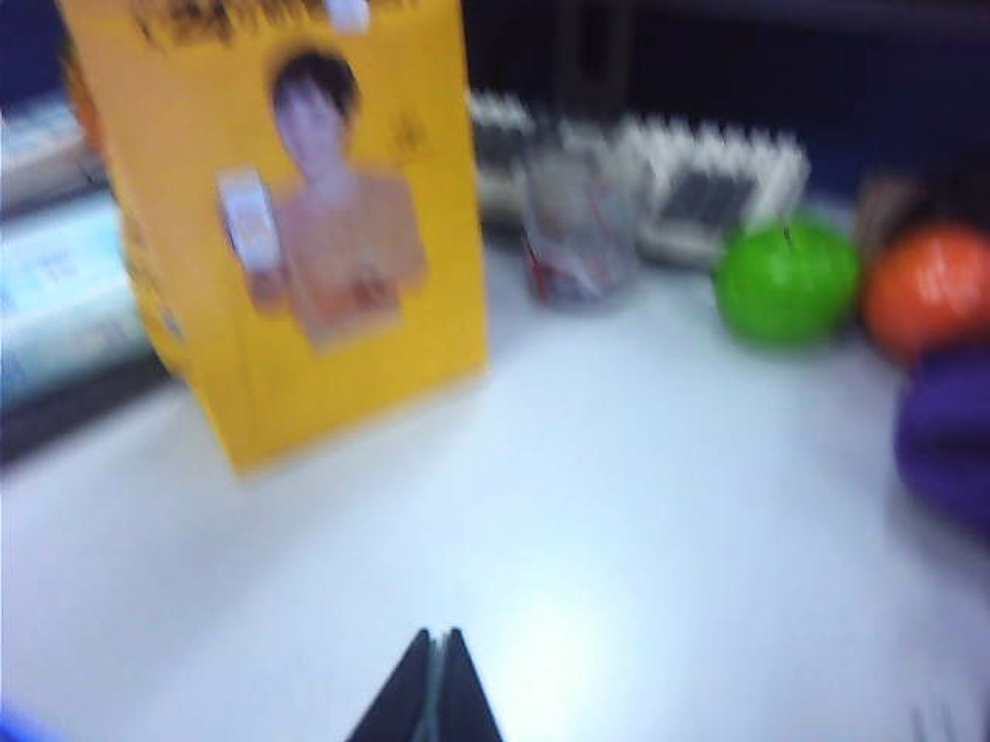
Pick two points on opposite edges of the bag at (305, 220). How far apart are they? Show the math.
Real size ~ 15.4 cm
Edge pixels: (125, 236), (475, 205)
Size in pixels = sqrt((475 - 125)**2 + (236 - 205)**2) = 351 px
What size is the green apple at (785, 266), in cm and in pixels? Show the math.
Real size ~ 7.1 cm
Edge pixels: (775, 223), (803, 342)
Size in pixels = sqrt((803 - 775)**2 + (342 - 223)**2) = 122 px
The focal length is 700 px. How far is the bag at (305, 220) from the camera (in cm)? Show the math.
Depth = focal length * real size / size in pixels = 700 * 15.4 / 351 = 30.7 cm
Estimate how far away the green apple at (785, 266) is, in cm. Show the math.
Depth = focal length * real size / size in pixels = 700 * 7.1 / 122 = 40.7 cm
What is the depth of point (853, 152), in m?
0.570
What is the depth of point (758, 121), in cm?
58.8
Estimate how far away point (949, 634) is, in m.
0.284
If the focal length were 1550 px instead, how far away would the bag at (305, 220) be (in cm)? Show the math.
Depth = focal length * real size / size in pixels = 1550 * 15.4 / 351 = 68.0 cm
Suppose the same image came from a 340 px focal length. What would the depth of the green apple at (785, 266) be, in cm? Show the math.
Depth = focal length * real size / size in pixels = 340 * 7.1 / 122 = 19.8 cm
